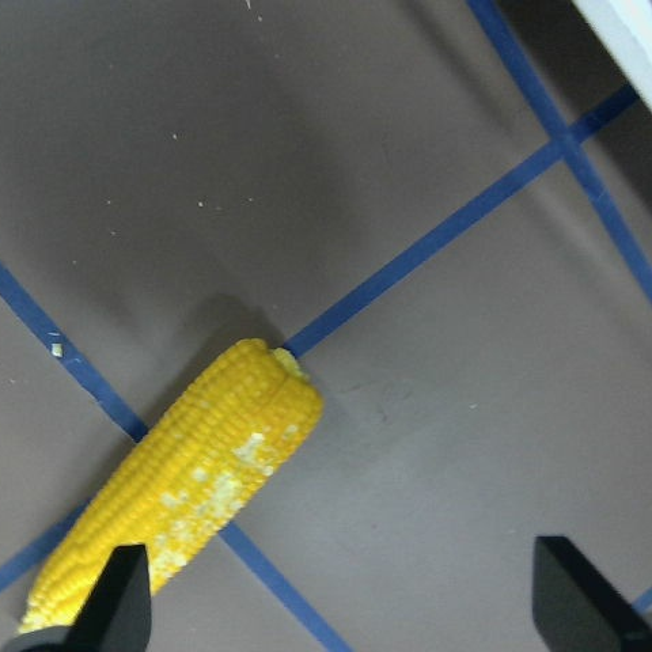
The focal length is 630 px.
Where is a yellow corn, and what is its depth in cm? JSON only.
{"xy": [243, 417], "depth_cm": 25.2}
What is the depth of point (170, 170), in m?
0.274
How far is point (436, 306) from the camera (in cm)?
30.1
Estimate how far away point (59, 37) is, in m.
0.258
